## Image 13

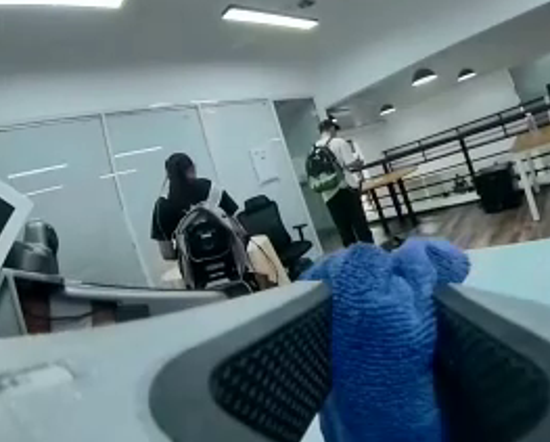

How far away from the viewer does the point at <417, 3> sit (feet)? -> 10.0 feet
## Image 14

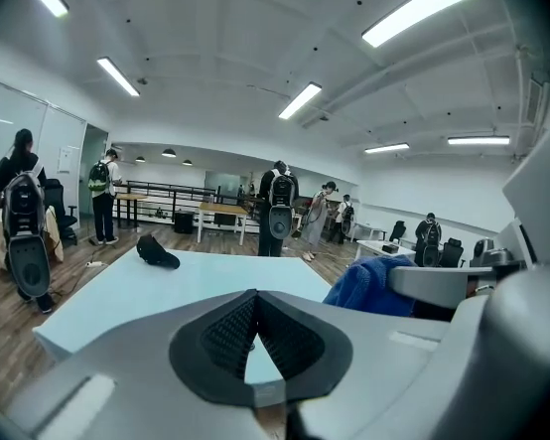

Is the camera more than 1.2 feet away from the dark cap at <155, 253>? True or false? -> True
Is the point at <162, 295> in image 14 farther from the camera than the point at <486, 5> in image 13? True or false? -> False
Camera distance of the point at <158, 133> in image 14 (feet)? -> 8.8 feet
